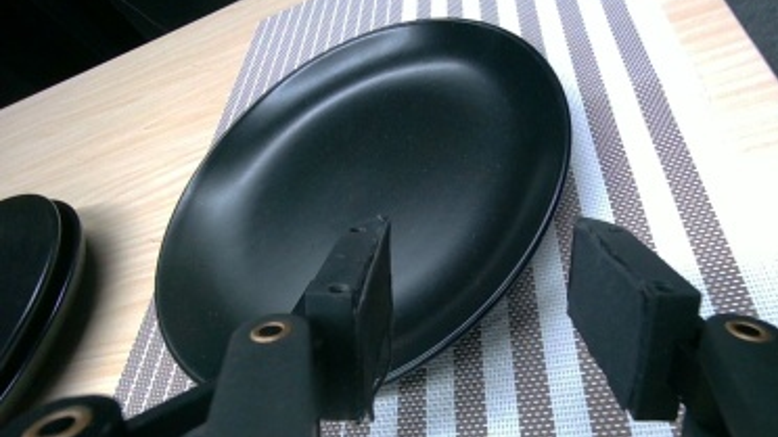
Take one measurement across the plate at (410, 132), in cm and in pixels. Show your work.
Physical size ≈ 19.9 cm
Opposite edges: (198, 379), (529, 48)
Size in pixels = √((529 - 198)² + (379 - 48)²) = 468 px
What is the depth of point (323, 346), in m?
0.07
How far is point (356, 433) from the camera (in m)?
0.17
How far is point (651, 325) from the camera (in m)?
0.07
